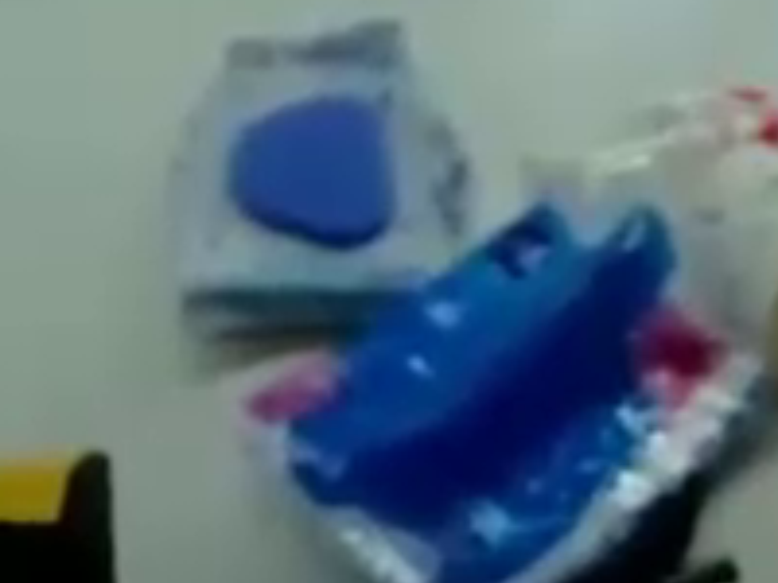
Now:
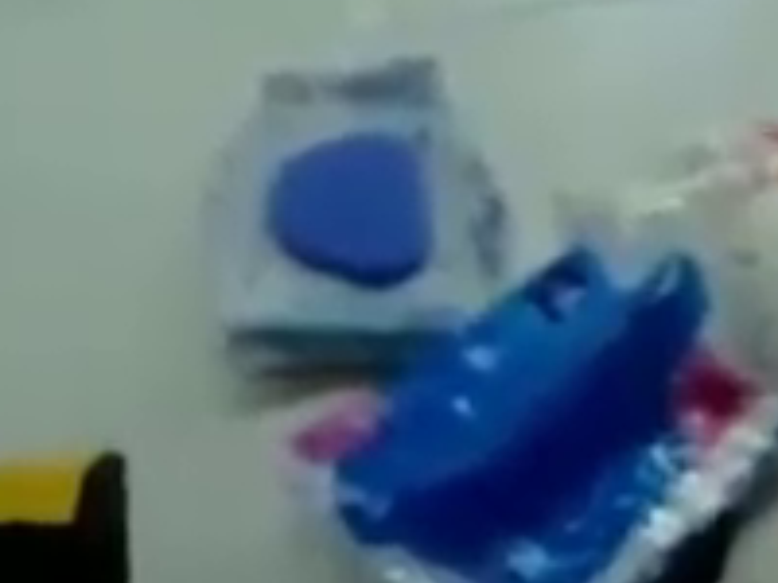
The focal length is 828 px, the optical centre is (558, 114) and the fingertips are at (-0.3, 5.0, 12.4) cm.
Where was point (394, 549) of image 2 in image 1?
[351, 511]
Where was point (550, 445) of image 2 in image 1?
[509, 402]
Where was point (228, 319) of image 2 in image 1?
[189, 282]
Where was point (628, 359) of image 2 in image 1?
[590, 315]
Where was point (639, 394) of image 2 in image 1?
[601, 351]
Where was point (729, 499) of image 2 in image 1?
[698, 461]
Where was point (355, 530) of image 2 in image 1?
[312, 491]
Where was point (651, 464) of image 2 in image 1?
[617, 426]
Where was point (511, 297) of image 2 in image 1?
[473, 255]
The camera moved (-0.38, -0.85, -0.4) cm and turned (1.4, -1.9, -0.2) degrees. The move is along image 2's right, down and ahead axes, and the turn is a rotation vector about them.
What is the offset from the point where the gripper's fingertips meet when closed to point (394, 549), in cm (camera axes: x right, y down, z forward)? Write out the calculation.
Match in image 1: (351, 511)
Lens distortion: too large to triangulate
Estimated depth ≈ 19.1 cm
Right of the camera ≈ -4.2 cm
Down from the camera ≈ 11.3 cm
Offset = (right, down, depth) − fingertips = (-4.2, 11.3, 19.1) − (-0.3, 5.0, 12.4) = (-3.9, 6.3, 6.7) cm
Between the fingers? no
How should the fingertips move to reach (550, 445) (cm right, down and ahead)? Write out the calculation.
Match in image 1: (509, 402)
Lens distortion: too large to triangulate
Estimated depth ≈ 22.3 cm
Right of the camera ≈ -0.2 cm
Down from the camera ≈ 9.4 cm
Offset = (right, down, depth) − fingertips = (-0.2, 9.4, 22.3) − (-0.3, 5.0, 12.4) = (0.1, 4.4, 9.9) cm
Between the fingers? no
